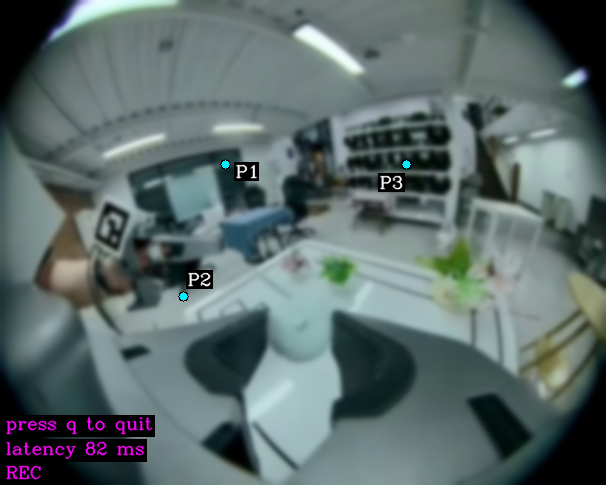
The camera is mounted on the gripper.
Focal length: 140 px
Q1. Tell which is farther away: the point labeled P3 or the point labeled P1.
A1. the point labeled P1

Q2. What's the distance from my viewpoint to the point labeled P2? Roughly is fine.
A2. 1.7 meters

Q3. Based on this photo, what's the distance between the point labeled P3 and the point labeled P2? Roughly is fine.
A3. 4.3 meters

